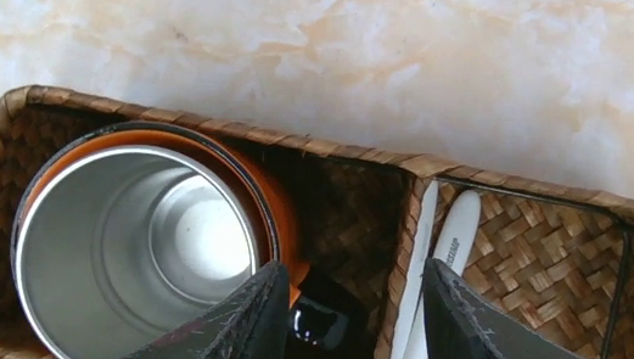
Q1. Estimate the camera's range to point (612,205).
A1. Approx. 16.9 cm

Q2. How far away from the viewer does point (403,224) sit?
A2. Approx. 17.9 cm

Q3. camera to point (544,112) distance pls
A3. Approx. 24.7 cm

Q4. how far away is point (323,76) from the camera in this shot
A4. Approx. 26.0 cm

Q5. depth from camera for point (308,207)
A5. Approx. 25.9 cm

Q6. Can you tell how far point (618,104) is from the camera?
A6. Approx. 24.3 cm

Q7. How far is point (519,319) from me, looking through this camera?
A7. Approx. 24.5 cm

